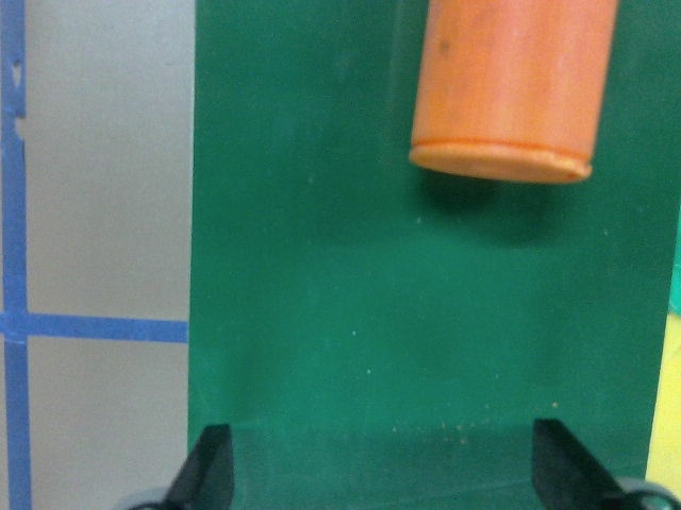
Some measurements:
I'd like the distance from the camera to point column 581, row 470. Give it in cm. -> 11 cm or so.
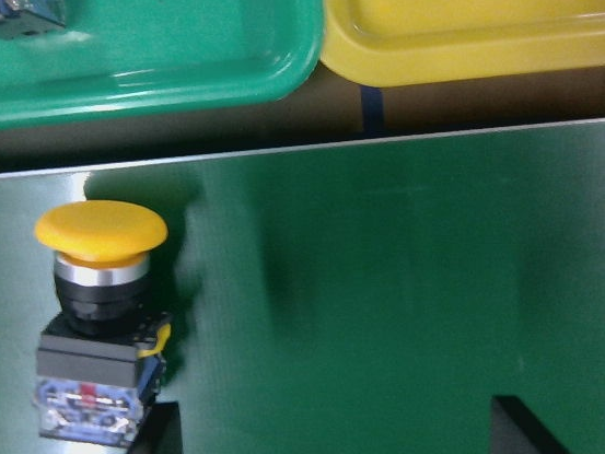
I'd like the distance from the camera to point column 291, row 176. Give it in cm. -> 18 cm or so.
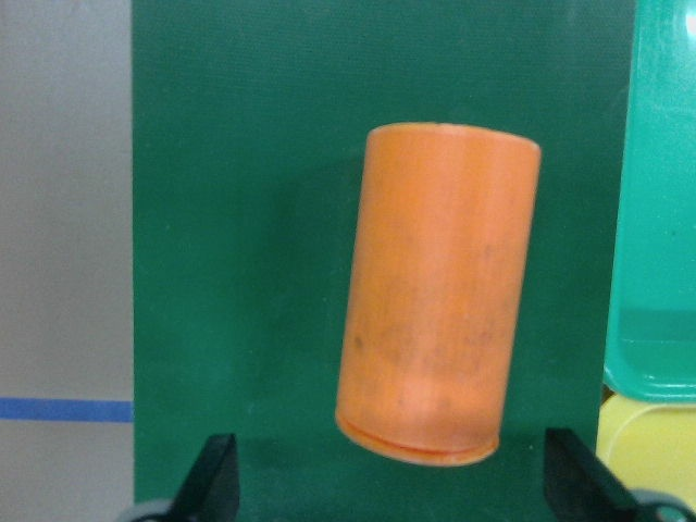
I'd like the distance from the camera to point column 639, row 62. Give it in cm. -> 22 cm or so.
